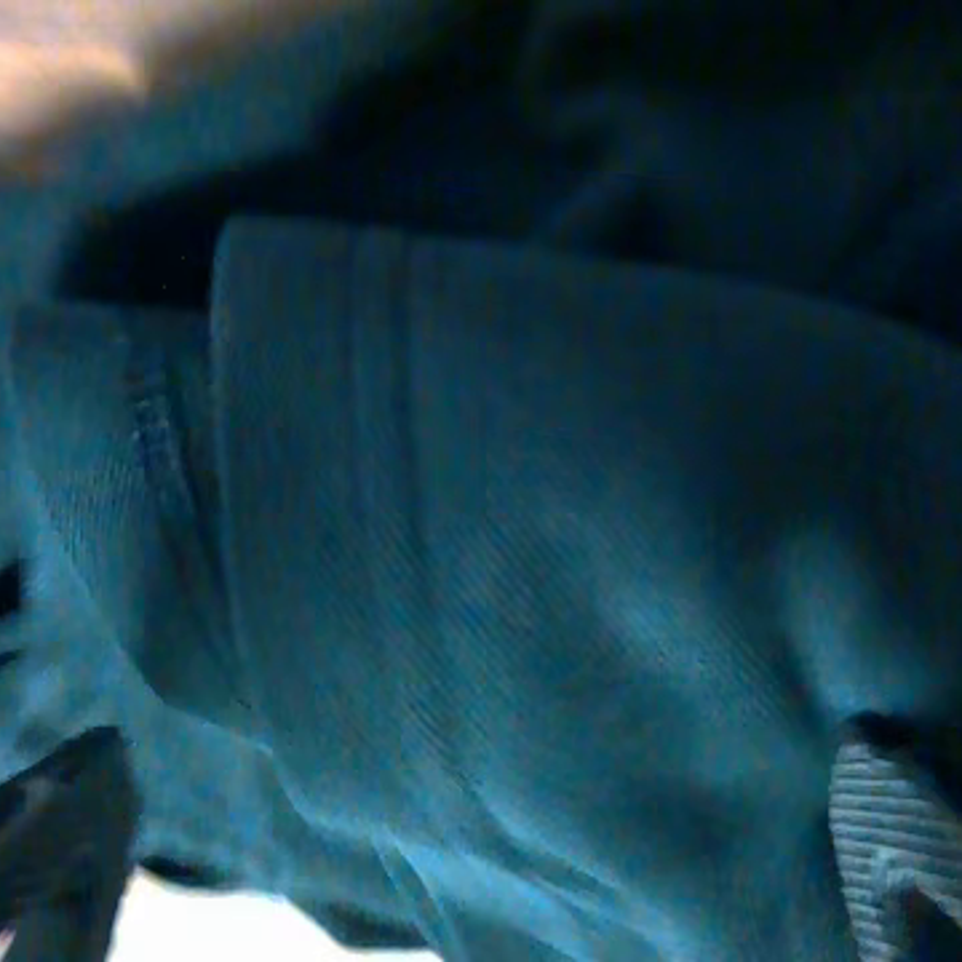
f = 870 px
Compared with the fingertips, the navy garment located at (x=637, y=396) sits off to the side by 0.6 in to the right.
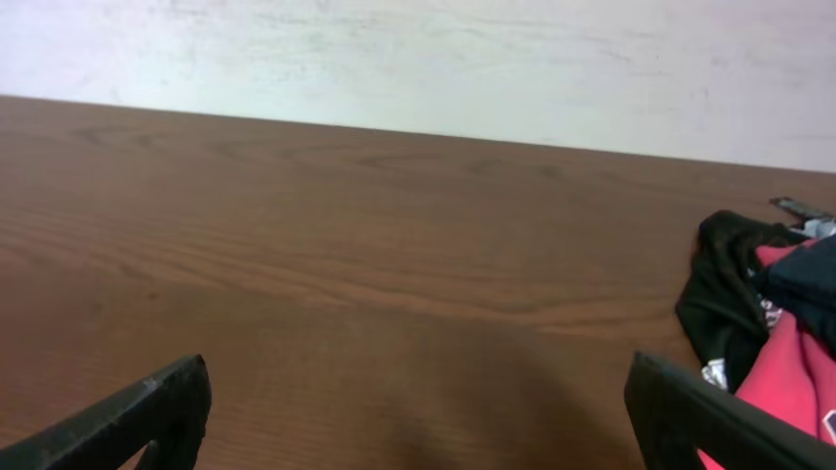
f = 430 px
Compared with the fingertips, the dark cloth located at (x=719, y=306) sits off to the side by 9.5 in to the right.
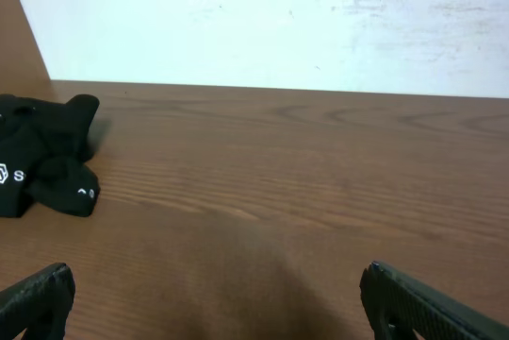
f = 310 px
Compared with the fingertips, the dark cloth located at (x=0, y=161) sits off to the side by 9.7 in to the left.
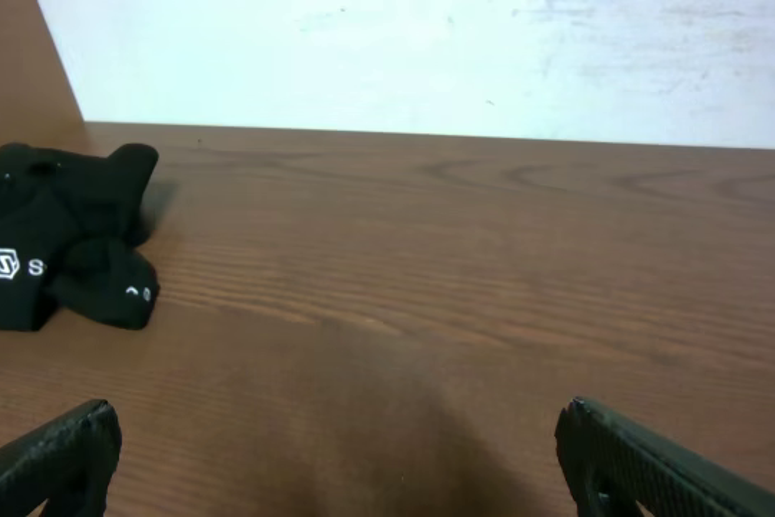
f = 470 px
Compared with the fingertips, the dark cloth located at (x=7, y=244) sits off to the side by 9.7 in to the left.
